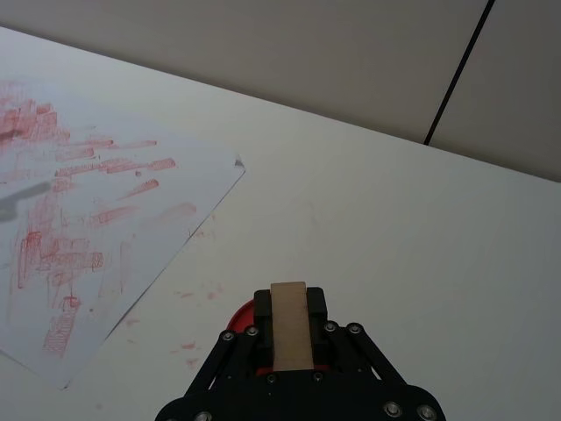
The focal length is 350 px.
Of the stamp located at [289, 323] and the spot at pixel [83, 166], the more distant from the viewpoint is the spot at pixel [83, 166].
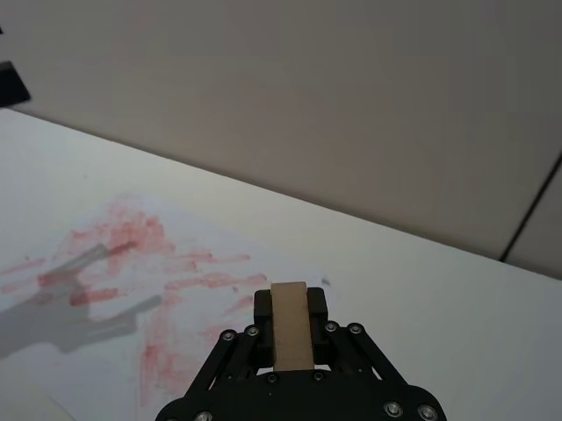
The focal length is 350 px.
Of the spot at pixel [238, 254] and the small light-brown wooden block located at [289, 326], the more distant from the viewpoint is the spot at pixel [238, 254].
